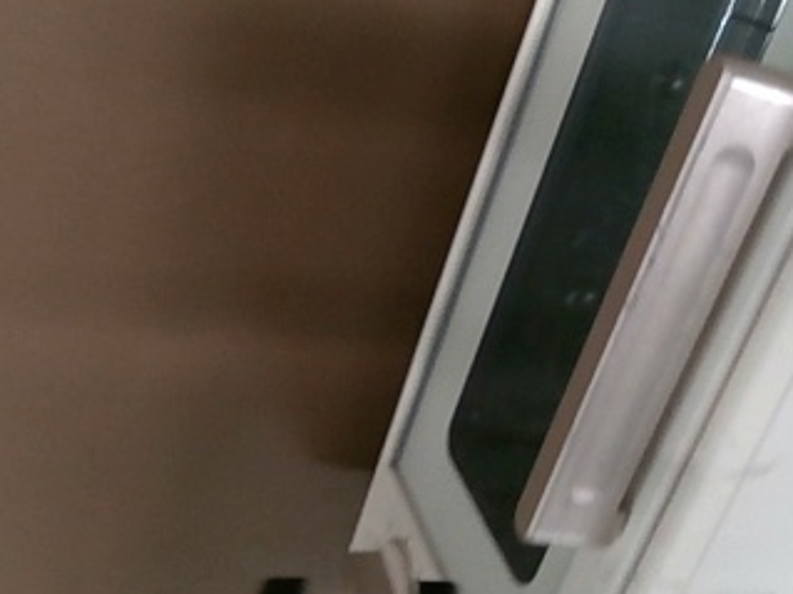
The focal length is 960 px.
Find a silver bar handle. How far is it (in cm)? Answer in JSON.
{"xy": [727, 152], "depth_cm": 21.4}
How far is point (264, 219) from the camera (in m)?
0.390
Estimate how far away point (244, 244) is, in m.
0.392
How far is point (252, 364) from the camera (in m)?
0.418
